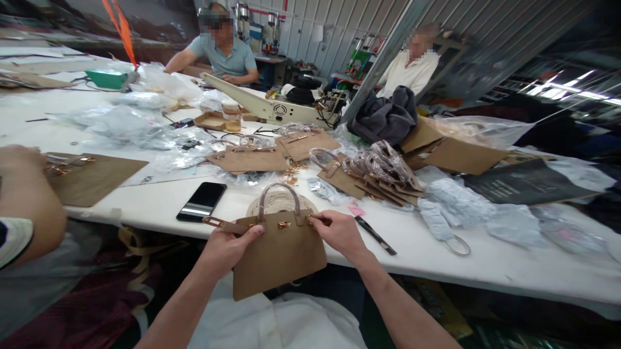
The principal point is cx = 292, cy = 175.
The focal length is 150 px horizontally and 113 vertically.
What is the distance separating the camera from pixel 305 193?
21.74 inches

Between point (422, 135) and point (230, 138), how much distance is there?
0.928 m

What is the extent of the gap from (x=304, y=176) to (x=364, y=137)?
402 millimetres

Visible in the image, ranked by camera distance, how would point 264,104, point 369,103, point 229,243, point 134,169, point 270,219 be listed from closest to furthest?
1. point 229,243
2. point 270,219
3. point 134,169
4. point 369,103
5. point 264,104

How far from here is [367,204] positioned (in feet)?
1.868

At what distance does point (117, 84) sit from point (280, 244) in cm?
150.8

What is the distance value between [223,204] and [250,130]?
59.0 cm

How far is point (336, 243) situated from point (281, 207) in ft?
0.659

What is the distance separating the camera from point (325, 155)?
70.9cm

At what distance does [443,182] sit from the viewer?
25.63 inches

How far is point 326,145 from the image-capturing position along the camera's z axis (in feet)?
2.232

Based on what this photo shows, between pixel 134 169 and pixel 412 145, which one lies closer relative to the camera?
pixel 134 169

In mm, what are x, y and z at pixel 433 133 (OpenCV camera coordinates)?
(630, -249, 682)

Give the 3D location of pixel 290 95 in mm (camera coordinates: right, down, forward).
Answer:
(-12, -585, 842)

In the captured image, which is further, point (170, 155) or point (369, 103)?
point (369, 103)

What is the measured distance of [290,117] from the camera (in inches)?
35.25

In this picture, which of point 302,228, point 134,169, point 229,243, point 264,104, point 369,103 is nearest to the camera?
point 229,243

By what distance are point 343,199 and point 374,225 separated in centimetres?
14.6

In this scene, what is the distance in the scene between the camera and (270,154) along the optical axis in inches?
24.30

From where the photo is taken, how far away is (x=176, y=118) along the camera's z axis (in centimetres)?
83.0

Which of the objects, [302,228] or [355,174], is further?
[355,174]

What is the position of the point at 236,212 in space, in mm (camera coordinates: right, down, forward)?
(-160, 139, 434)

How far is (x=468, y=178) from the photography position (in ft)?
2.666
